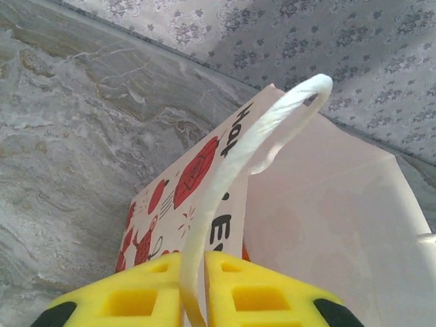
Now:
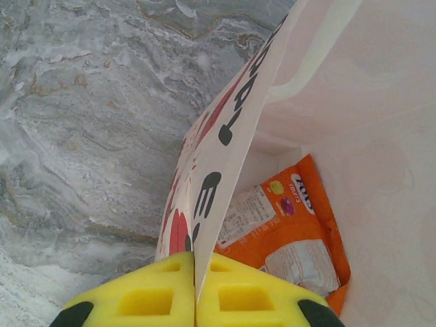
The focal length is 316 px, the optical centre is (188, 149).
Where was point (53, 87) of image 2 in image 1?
[15, 150]
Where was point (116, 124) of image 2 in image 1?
[71, 188]
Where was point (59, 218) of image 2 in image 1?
[6, 274]
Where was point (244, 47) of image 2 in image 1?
[182, 130]
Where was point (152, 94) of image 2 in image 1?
[104, 163]
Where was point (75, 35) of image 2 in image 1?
[40, 107]
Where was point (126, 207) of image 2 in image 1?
[74, 264]
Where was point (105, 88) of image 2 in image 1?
[63, 155]
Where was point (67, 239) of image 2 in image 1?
[13, 296]
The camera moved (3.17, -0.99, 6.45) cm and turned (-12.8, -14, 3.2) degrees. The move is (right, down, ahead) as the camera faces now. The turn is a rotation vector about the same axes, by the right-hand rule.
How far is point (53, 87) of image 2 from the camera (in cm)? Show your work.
Match in image 1: (15, 150)
Lens distortion: small
Without the rotation = (15, 150) rotated by (12.8, 14, -3.2) degrees = (101, 88)
Shift in x = 101 - 53 = 48 px
Pixels from centre = 101 - 188 = -87 px
Depth = (focal length * move right - pixels from centre * move ahead) / shift = (316 * 3.17 - (-87) * 6.45) / 48 = (1001.72 - (-561.15)) / 48 = 1562.87 / 48 = 32.6 cm
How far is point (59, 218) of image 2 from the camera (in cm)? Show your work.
Match in image 1: (6, 274)
Lens distortion: small
Without the rotation = (6, 274) rotated by (12.8, 14, -3.2) degrees = (109, 196)
Shift in x = 109 - 59 = 50 px
Pixels from centre = 109 - 188 = -79 px
Depth = (focal length * move right - pixels from centre * move ahead) / shift = (316 * 3.17 - (-79) * 6.45) / 50 = (1001.72 - (-509.55)) / 50 = 1511.27 / 50 = 30.2 cm
